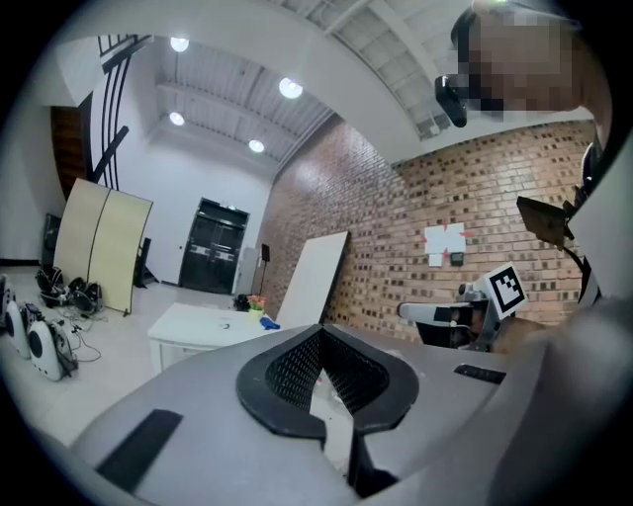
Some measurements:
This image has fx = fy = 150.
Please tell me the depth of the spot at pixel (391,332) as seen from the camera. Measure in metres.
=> It's 1.080 m away.
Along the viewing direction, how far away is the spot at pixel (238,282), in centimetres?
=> Its depth is about 457.3 cm.
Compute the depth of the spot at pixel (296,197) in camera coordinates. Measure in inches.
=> It's about 136.0 in away.
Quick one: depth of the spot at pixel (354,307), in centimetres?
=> Roughly 144.5 cm from the viewpoint.
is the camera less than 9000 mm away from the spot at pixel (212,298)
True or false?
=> True.
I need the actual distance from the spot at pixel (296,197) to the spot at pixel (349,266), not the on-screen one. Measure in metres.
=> I'd say 2.507 m.
